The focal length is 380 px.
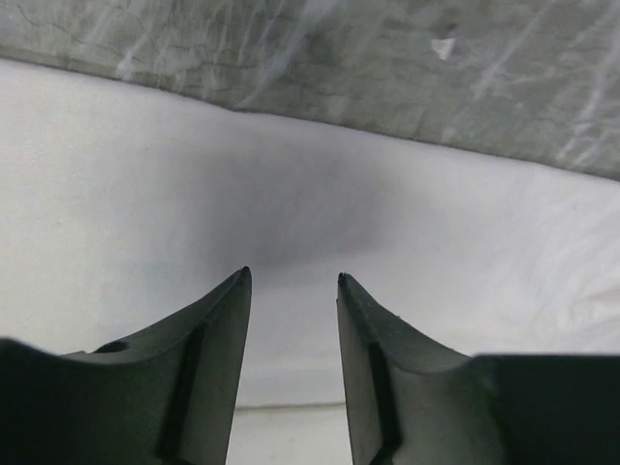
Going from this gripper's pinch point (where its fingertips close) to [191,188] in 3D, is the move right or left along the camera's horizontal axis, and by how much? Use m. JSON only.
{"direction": "left", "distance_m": 0.036}

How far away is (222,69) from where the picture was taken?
0.120 m

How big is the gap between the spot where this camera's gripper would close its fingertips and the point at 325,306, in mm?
47

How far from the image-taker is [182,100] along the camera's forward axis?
0.121 m

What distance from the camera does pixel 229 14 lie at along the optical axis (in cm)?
11.3

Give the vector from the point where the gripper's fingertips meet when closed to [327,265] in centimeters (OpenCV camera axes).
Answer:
(1.5, -0.3, 2.8)

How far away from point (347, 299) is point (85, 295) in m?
0.103

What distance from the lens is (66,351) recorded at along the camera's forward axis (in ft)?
0.511

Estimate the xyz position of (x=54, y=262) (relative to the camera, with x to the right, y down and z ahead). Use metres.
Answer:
(-0.091, 0.010, 0.135)

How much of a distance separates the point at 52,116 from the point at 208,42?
0.052m

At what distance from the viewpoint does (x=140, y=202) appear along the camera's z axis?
134 mm

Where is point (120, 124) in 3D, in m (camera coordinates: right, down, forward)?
(-0.059, -0.035, 0.119)

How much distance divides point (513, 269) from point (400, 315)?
77 mm

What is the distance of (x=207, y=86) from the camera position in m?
0.122

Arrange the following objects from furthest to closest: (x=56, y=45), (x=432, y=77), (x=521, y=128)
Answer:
(x=521, y=128) > (x=432, y=77) > (x=56, y=45)

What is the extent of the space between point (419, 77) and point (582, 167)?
121 mm

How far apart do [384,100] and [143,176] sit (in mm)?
92

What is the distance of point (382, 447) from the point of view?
2.55 inches

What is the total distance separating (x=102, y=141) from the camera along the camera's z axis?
0.392 feet

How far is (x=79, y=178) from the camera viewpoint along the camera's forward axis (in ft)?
0.404

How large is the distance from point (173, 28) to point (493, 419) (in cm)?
12.3

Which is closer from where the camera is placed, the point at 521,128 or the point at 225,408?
the point at 225,408

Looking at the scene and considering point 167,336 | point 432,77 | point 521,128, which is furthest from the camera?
point 521,128

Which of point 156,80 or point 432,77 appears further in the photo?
point 432,77

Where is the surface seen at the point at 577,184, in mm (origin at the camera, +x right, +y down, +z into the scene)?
(147, -28, 205)

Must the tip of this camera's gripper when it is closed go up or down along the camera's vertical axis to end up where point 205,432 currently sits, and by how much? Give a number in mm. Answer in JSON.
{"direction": "down", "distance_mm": 27}

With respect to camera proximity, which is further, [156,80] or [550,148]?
[550,148]
